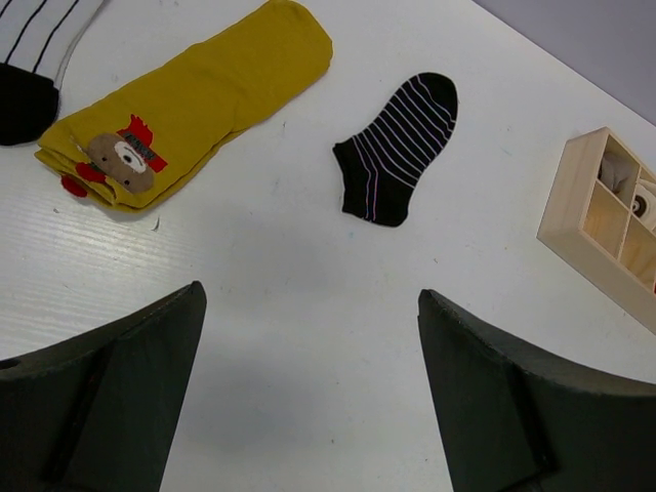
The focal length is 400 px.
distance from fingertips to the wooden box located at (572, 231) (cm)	43.2
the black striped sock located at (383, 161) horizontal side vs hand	right
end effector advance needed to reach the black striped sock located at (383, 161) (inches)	9.9
